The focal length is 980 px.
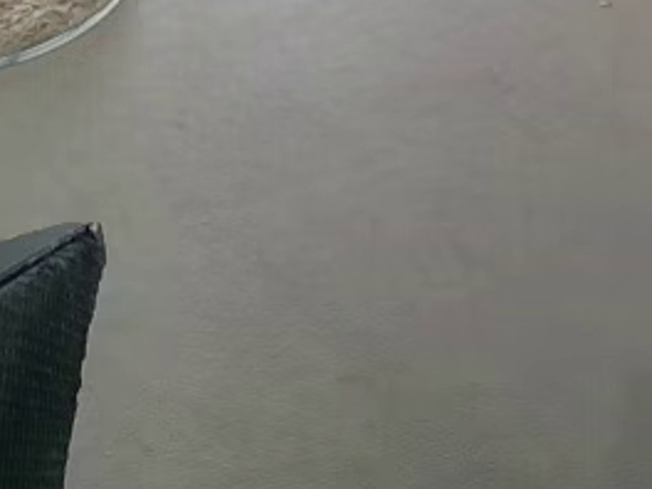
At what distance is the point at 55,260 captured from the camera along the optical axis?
0.094 metres

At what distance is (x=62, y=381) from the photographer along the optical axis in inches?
3.78

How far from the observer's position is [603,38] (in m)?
0.164

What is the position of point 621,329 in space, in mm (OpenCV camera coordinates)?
(37, 10, 122)

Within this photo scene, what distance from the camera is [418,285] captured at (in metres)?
0.132

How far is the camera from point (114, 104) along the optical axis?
0.533 ft

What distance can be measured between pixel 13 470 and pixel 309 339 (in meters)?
0.054

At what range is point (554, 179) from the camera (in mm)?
143

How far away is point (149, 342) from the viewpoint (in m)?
0.129

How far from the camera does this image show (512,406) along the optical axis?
0.387ft

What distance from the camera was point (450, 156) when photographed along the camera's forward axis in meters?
0.149

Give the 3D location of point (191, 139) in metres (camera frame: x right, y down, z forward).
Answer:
(-0.021, -0.017, 0.156)

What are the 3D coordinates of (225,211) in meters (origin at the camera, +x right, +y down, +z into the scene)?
(-0.014, -0.005, 0.145)

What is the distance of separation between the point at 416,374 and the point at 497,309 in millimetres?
14

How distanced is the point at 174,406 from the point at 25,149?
2.26 inches

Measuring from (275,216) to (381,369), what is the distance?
0.102ft

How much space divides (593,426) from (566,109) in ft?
0.191

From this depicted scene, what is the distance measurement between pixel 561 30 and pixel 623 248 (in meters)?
0.051
